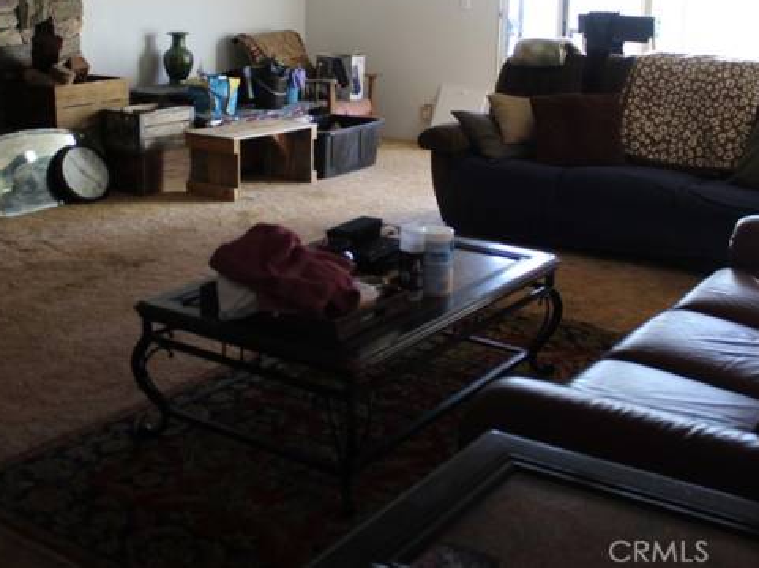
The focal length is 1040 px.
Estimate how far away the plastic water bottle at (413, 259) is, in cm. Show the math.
Endpoints: (411, 222), (411, 293)
True size ~ 19.6 cm
Apparent size = 293 - 222 = 71 px
Depth = focal length * true size / apparent size = 1040 * 19.6 / 71 = 287.1 cm
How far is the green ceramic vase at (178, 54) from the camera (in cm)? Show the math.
Endpoints: (178, 30), (178, 84)
True size ~ 34.5 cm
Apparent size = 84 - 30 = 54 px
Depth = focal length * true size / apparent size = 1040 * 34.5 / 54 = 664.4 cm
